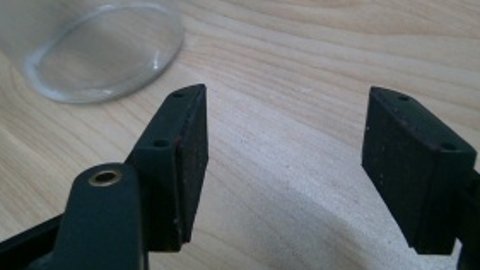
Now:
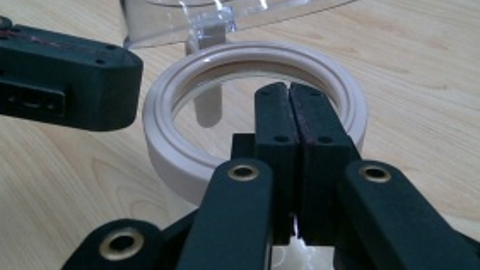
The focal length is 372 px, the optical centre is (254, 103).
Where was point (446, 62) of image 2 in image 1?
out of view
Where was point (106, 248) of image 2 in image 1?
on the gripper
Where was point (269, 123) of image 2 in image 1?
on the gripper
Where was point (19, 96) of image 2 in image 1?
moved
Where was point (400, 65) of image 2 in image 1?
out of view
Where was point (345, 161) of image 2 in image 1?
on the gripper
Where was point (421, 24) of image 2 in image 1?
out of view
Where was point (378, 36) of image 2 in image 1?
out of view
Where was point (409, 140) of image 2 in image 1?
out of view
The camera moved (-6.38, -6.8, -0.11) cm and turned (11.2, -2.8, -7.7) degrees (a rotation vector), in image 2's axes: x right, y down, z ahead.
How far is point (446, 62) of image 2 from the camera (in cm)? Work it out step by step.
Match in image 1: out of view, so can't triangulate
Depth by eye ≈ 31.2 cm
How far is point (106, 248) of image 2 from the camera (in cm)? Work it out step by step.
Match in image 1: it moves with the camera, so can't triangulate
Depth by eye ≈ 5.6 cm
